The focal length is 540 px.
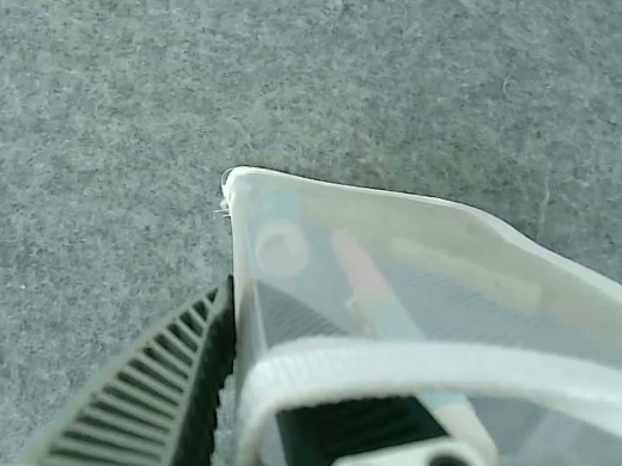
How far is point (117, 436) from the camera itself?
0.086 metres

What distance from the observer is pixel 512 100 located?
29.5 centimetres

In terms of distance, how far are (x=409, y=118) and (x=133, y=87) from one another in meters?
0.145

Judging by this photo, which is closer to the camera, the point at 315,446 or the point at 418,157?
the point at 315,446

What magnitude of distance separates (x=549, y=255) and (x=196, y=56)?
20.8cm

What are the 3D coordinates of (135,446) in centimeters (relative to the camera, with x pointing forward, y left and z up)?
(8.4, 2.8, -3.4)

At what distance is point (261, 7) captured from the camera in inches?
11.51

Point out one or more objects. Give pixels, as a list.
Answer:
- clear plastic pouch [426, 257]

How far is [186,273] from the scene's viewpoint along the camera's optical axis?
264 mm

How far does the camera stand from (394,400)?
9.7 cm

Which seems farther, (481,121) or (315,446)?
(481,121)

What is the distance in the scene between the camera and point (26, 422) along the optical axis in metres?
0.247

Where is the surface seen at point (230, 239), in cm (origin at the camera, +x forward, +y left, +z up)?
(26.9, 4.0, -0.3)

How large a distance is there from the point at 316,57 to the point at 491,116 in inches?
3.86

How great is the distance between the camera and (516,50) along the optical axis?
30.1 centimetres

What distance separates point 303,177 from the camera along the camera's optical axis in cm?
27.8

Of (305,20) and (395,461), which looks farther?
(305,20)

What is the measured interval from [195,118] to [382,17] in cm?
11.6
